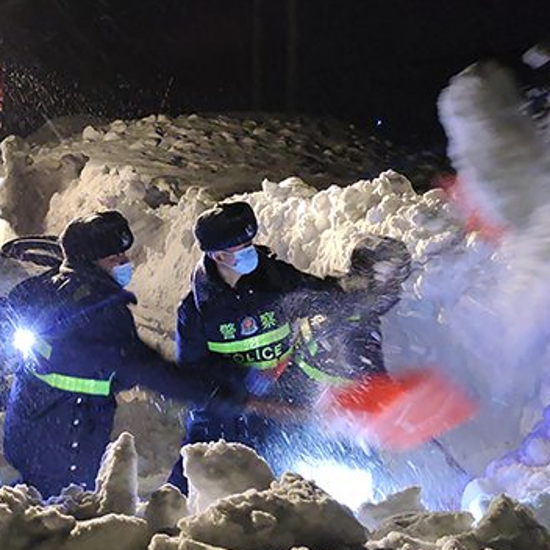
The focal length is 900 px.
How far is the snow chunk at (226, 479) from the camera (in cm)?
297.1
